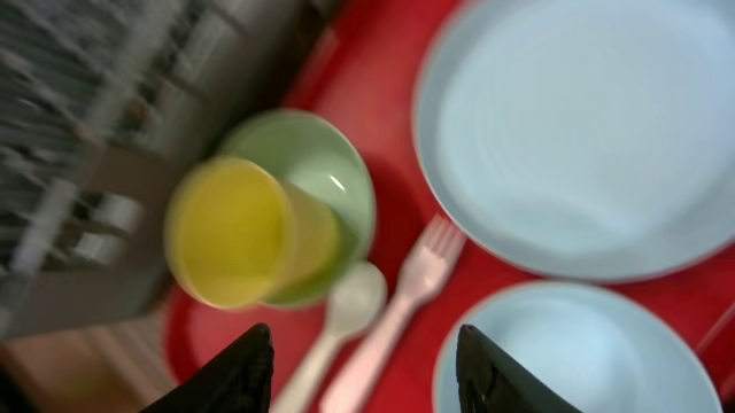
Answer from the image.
The z-distance from the camera to the spot at (117, 347) is 32.9 cm.
The range from the camera to the spot at (649, 330) is 17.2 cm.
The 3D distance between the spot at (117, 347) and the spot at (612, 349) comes to 37.9 cm.
The spot at (716, 278) appears at a camera distance of 19.3 cm.
In camera coordinates, the spot at (612, 349) has a depth of 19.3 cm.
The spot at (662, 299) sits 20.0 cm from the camera.
